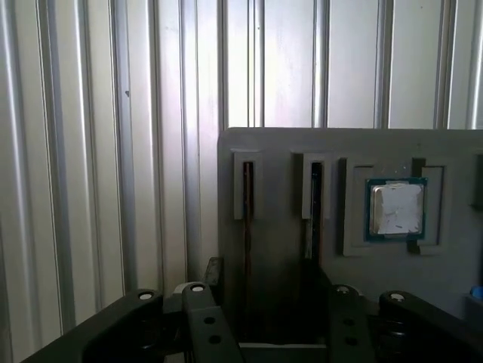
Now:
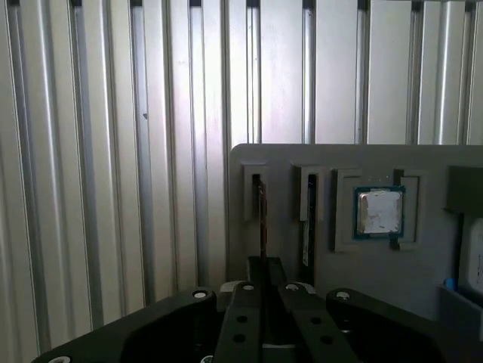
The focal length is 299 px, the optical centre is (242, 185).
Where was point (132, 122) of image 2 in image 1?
[111, 100]
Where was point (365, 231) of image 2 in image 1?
[379, 231]
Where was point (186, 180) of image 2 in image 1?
[175, 169]
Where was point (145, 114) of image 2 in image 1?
[127, 91]
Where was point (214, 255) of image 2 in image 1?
[207, 257]
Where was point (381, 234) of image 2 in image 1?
[398, 234]
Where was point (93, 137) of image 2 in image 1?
[64, 116]
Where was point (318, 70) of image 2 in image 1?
[331, 43]
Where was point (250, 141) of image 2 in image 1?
[250, 125]
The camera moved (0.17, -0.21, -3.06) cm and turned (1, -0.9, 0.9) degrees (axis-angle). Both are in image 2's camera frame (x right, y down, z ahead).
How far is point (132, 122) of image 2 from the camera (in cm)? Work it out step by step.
Same point in image 1: (111, 100)
Lens distortion: small
Without the rotation = (111, 100) rotated by (-1, 0.9, -0.9) degrees = (116, 108)
Shift in x = 116 - 132 = -16 px
Pixels from centre = 116 - 242 = -126 px
Depth = (focal length * move right - pixels from centre * move ahead) / shift = (299 * 0.17 - (-126) * (-3.06)) / (-16) = (50.83 - 385.56) / (-16) = -334.73 / (-16) = 20.9 cm
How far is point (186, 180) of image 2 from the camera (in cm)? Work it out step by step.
Same point in image 1: (175, 169)
Lens distortion: small
Without the rotation = (175, 169) rotated by (-1, 0.9, -0.9) degrees = (180, 175)
Shift in x = 180 - 186 = -6 px, too small to triangulate
Depth by eye ≈ 21.1 cm
